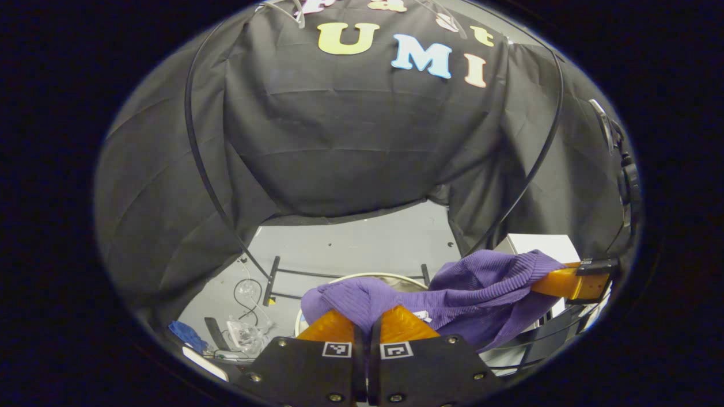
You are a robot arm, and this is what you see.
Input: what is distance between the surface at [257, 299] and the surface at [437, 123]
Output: 1.521 m or so.
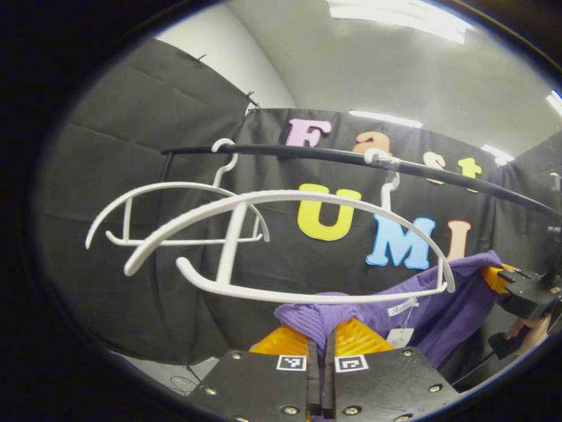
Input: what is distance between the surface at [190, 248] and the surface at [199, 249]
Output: 0.061 m or so.
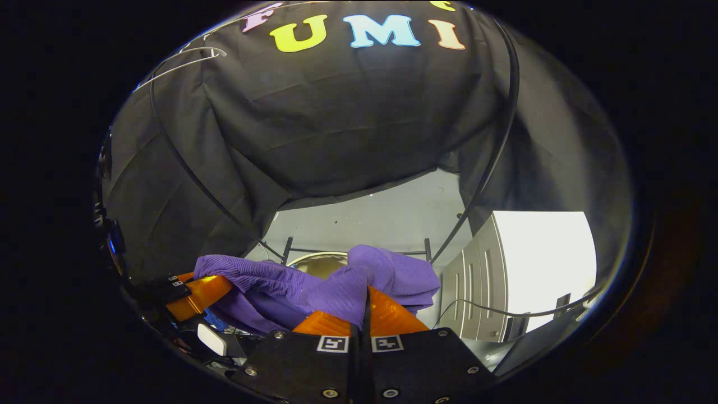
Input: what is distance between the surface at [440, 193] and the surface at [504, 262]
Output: 0.997 m or so.
